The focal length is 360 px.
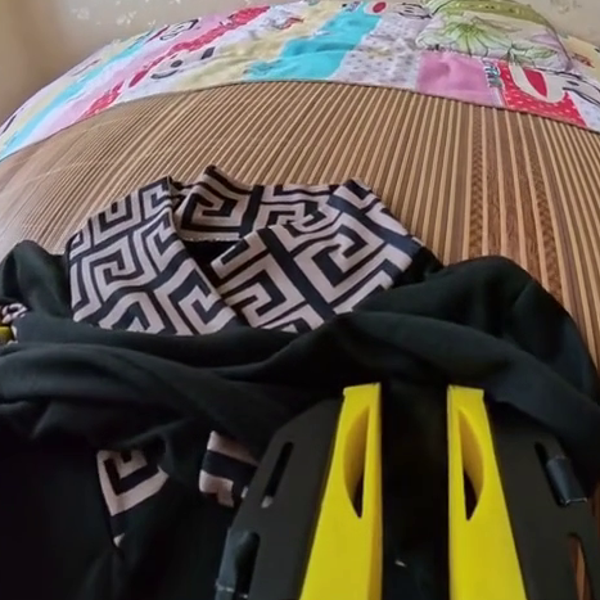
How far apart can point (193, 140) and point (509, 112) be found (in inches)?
13.78

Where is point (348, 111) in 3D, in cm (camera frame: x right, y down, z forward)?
(4.0, -20.6, 37.5)

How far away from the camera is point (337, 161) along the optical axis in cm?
30.5

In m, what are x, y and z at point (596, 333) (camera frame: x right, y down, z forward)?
(0.171, 0.009, 0.163)

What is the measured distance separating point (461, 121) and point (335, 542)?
1.335 ft

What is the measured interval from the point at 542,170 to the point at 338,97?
0.799 ft

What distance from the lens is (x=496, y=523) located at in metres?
0.056

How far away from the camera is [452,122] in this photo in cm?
34.5

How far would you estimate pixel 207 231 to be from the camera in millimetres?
242

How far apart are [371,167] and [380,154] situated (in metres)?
0.025

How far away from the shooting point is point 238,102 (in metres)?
0.427

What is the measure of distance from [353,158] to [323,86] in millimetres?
199

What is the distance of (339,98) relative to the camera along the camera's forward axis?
403 millimetres

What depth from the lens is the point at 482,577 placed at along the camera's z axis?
0.046m

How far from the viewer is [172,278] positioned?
21.1 centimetres

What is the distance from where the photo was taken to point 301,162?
309 millimetres

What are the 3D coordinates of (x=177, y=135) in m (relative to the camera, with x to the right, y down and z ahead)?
(-0.140, -0.183, 0.389)

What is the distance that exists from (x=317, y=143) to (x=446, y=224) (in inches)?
6.10
